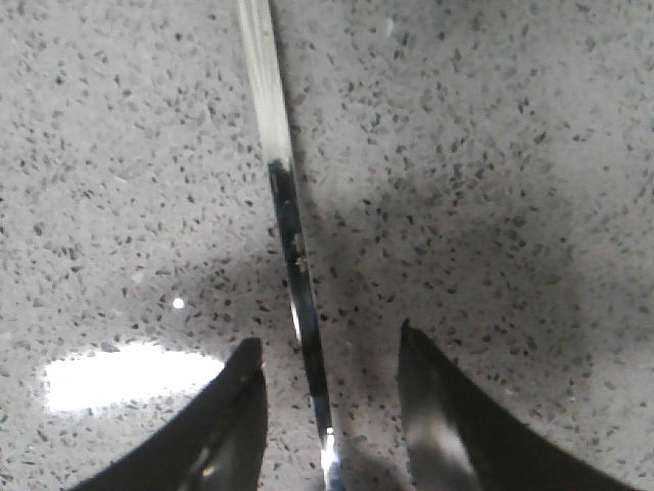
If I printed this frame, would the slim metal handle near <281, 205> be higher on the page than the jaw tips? yes
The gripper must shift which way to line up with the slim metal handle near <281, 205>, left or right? left
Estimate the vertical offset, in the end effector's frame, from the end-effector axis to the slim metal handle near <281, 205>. up by 1.1 in
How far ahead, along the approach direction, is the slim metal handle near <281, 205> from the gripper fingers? 1.5 in
